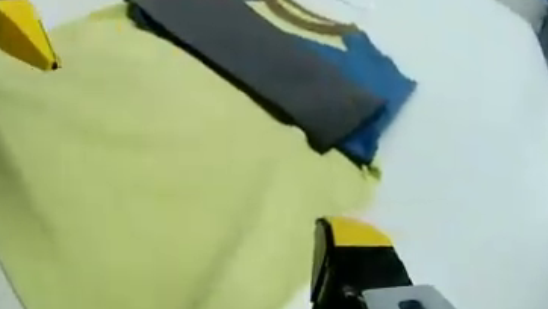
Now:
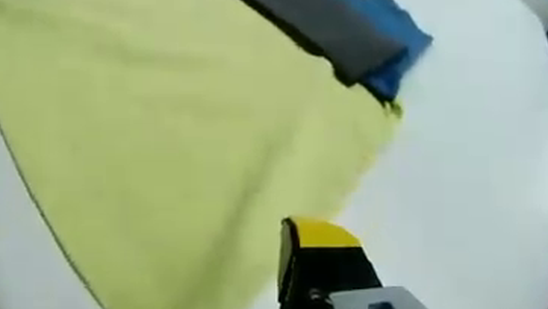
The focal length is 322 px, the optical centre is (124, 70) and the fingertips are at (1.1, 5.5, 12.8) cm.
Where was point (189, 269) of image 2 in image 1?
out of view
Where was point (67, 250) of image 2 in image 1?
out of view
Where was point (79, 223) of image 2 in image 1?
[51, 306]
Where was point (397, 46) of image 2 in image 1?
[375, 102]
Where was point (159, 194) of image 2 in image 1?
[126, 279]
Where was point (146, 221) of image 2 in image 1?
[113, 305]
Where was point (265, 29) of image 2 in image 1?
[237, 100]
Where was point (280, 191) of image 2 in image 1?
[247, 272]
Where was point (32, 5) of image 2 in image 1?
[6, 83]
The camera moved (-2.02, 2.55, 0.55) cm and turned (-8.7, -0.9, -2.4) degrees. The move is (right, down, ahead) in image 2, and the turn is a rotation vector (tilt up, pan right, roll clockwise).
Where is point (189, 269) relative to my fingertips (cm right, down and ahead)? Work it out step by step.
In image 1: out of view, so can't triangulate
Depth by eye ≈ 13.2 cm
Right of the camera ≈ 3.1 cm
Down from the camera ≈ 9.6 cm
From the fingertips = (right, down, depth) - fingertips = (3.1, 9.6, 13.2) - (1.1, 5.5, 12.8) = (2.0, 4.1, 0.4) cm
If I closed now, would that point be between the fingertips? no
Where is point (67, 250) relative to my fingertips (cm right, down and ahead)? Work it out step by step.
In image 1: out of view, so can't triangulate
Depth by eye ≈ 14.4 cm
Right of the camera ≈ -2.9 cm
Down from the camera ≈ 9.2 cm
From the fingertips = (right, down, depth) - fingertips = (-2.9, 9.2, 14.4) - (1.1, 5.5, 12.8) = (-4.0, 3.7, 1.6) cm
If I closed now, would that point be between the fingertips? no
